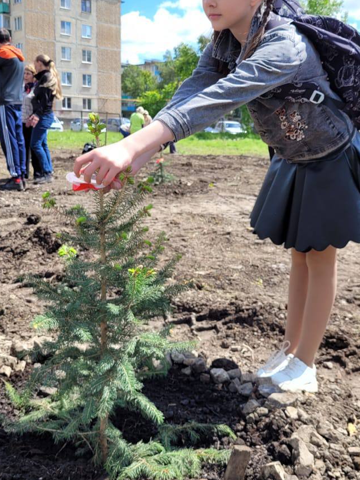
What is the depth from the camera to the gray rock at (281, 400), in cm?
221.5
